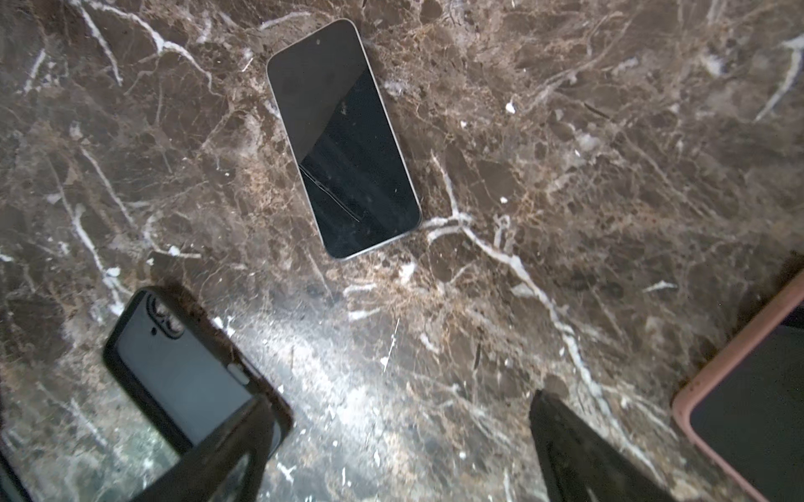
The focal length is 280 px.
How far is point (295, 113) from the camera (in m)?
0.197
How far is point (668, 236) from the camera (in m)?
0.167
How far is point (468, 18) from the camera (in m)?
0.190
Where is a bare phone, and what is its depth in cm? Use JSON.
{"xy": [344, 147], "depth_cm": 19.1}
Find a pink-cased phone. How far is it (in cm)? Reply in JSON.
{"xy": [688, 398], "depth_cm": 15.5}
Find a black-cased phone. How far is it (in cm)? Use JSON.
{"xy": [188, 380], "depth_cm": 21.0}
